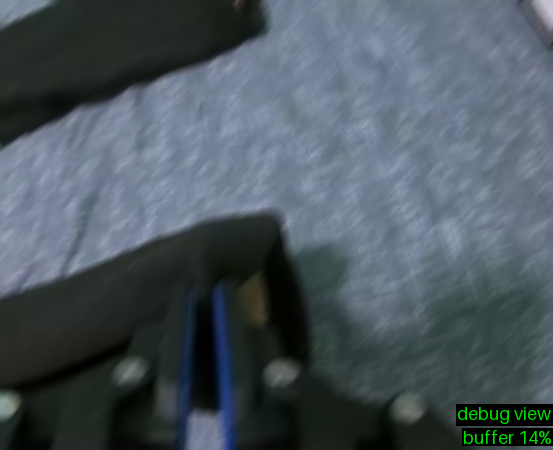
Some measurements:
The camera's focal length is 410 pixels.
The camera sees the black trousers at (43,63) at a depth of 0.290 m.
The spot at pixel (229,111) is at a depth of 0.278 m.
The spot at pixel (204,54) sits 0.287 m from the camera.
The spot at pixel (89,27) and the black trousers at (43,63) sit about 0.051 m from each other.
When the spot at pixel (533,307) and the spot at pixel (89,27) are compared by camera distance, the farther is the spot at pixel (89,27).
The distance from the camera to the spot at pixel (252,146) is 0.265 m.
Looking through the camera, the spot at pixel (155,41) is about 0.280 m away.
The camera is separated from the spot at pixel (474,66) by 0.256 m.
